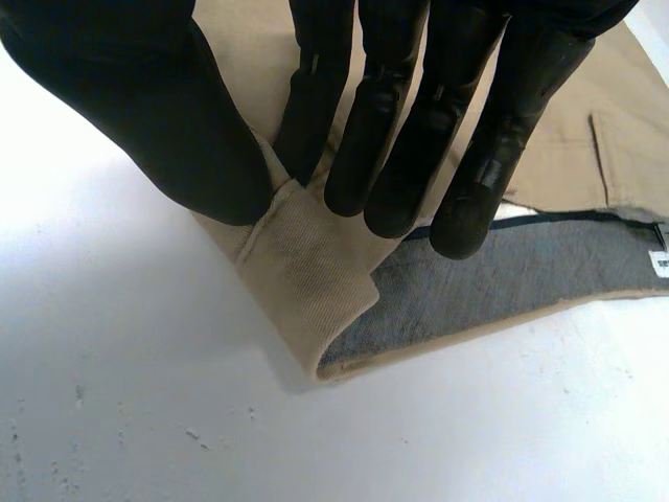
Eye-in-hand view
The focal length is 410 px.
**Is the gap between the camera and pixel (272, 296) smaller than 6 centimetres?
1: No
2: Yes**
1: No

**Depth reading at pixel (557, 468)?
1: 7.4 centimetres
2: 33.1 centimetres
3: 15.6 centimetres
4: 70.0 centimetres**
3: 15.6 centimetres

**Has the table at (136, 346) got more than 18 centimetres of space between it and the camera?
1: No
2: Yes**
1: No

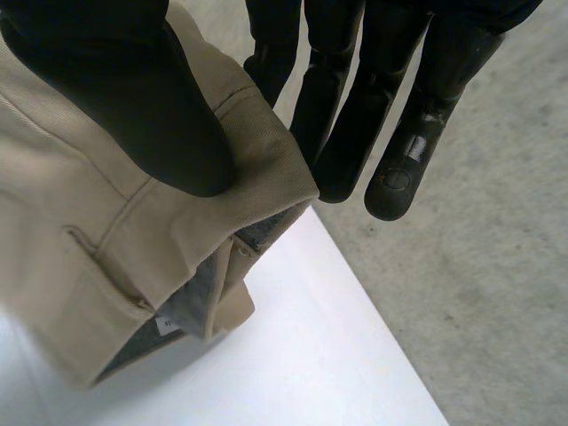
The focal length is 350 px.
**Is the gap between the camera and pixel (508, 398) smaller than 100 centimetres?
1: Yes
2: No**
1: Yes

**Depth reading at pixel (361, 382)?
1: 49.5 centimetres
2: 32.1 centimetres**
1: 49.5 centimetres

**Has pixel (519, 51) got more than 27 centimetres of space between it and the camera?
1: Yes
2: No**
1: Yes

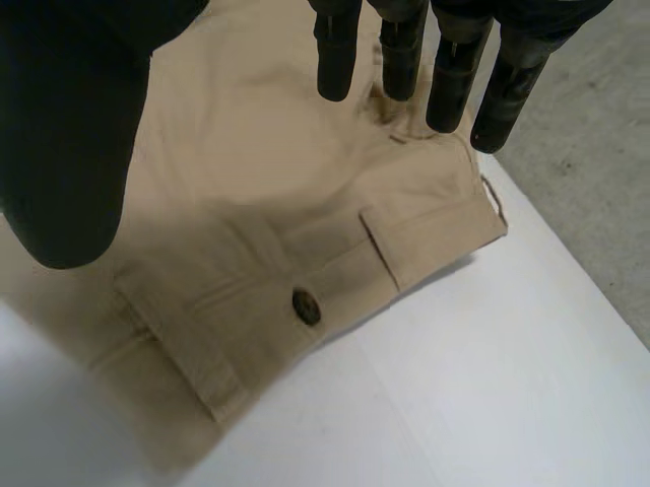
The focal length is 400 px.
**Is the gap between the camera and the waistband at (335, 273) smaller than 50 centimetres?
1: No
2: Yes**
2: Yes

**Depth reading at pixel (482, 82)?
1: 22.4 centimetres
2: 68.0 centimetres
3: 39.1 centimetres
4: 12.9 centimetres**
2: 68.0 centimetres

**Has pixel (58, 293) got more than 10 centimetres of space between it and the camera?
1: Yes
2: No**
1: Yes

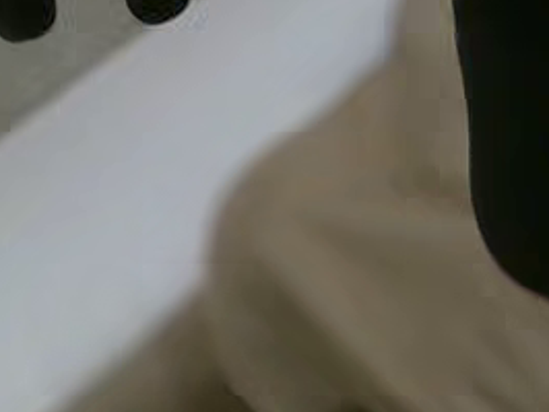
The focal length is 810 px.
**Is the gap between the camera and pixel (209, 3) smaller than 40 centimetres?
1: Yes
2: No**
2: No

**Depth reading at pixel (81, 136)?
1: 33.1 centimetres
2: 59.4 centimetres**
2: 59.4 centimetres

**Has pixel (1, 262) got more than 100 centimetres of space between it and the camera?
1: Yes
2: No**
2: No

